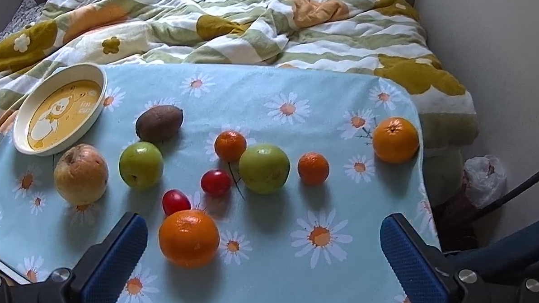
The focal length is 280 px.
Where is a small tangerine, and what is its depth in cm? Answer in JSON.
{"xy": [231, 146], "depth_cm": 30.9}
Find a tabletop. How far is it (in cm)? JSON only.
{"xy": [352, 96], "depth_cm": 39.6}
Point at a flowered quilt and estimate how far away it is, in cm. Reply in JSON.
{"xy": [216, 19], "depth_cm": 79.2}
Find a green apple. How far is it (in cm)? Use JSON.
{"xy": [140, 165], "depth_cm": 27.5}
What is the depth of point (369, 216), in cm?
28.3
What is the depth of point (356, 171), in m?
0.319
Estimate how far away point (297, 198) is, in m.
0.300
